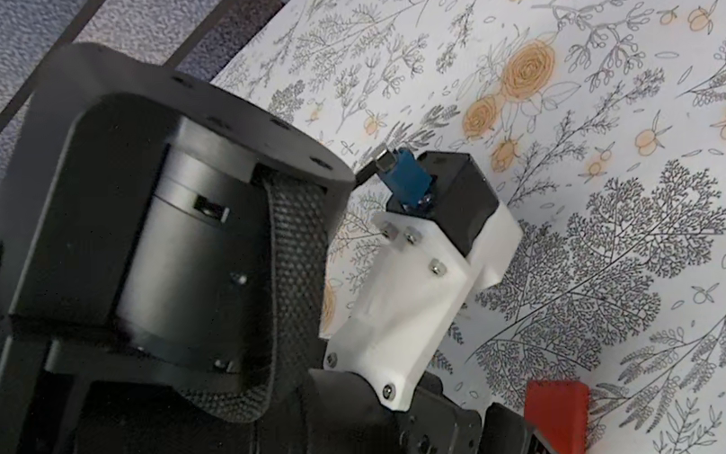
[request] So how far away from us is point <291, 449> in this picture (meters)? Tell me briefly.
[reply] From the viewpoint of this photo, point <291, 449> is 0.189m away.
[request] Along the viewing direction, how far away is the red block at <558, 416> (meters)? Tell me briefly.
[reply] The depth at the red block at <558, 416> is 0.277m.
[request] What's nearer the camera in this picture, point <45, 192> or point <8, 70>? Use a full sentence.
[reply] Comparing point <45, 192> with point <8, 70>, the nearer to the camera is point <45, 192>.
